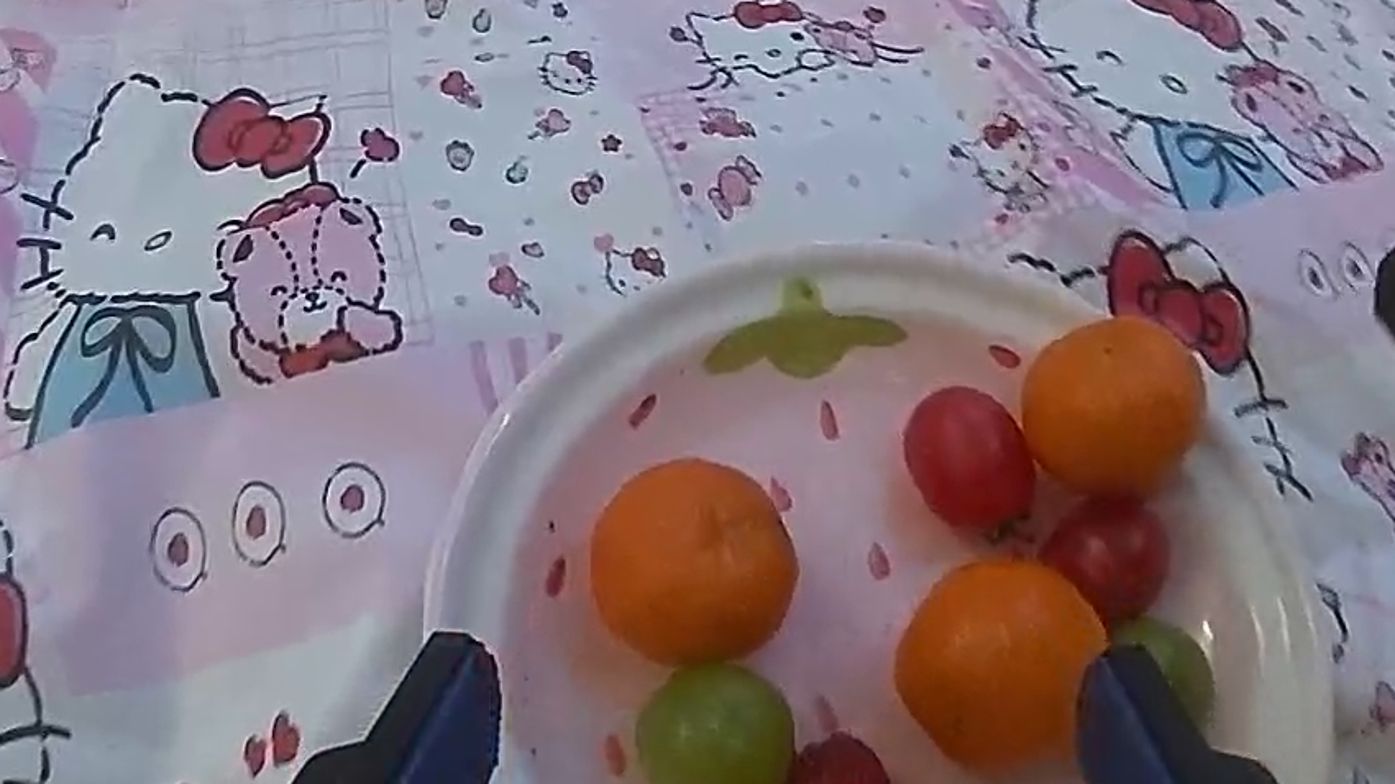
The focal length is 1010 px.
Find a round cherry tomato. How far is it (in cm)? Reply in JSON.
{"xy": [964, 448], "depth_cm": 22.8}
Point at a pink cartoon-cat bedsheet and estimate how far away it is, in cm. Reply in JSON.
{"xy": [289, 41], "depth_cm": 28.1}
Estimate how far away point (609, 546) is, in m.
0.20
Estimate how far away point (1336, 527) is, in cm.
24.5
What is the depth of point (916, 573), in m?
0.23
